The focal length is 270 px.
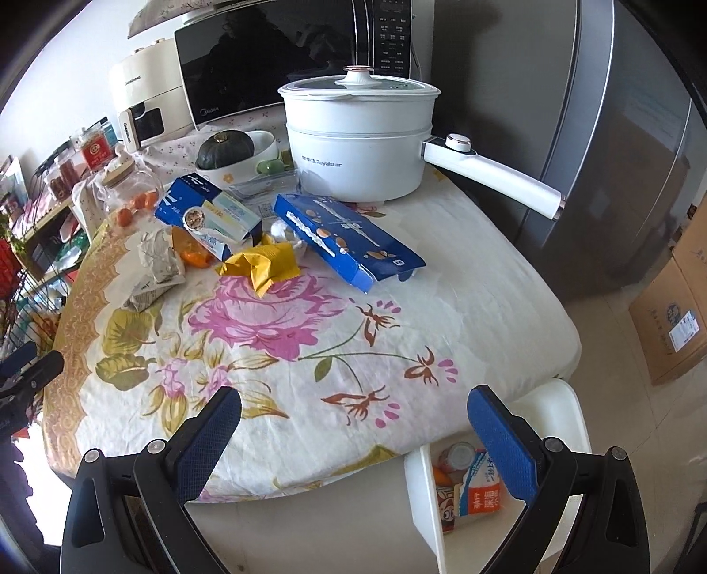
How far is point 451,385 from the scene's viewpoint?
0.228 meters

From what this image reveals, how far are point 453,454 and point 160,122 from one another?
0.923m

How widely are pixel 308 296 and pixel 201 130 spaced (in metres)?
0.509

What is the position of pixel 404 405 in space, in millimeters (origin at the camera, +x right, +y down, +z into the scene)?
(41, 80, 219)

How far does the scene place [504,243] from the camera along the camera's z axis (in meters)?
0.340

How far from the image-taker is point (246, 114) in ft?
1.424

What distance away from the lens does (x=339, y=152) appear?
30.2 cm

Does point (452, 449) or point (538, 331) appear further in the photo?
point (452, 449)

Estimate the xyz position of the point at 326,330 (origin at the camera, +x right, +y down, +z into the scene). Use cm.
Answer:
(-2.8, 1.9, 26.4)

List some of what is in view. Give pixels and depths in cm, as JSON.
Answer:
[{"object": "white electric pot", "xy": [358, 146], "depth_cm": 29.3}, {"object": "yellow wrapper", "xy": [261, 261], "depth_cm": 25.0}, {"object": "long blue box", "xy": [349, 236], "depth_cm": 27.4}, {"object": "blue-and-white carton", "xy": [208, 212], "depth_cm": 27.7}, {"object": "white bin", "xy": [570, 411], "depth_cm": 25.2}]

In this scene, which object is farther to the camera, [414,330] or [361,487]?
[361,487]

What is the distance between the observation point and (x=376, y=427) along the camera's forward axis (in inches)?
8.20

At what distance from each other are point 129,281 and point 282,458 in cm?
35.5

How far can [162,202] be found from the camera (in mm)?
253

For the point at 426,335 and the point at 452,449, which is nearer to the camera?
the point at 426,335

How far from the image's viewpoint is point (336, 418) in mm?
214

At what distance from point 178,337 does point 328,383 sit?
0.603 ft

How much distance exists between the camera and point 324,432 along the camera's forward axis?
0.679 feet
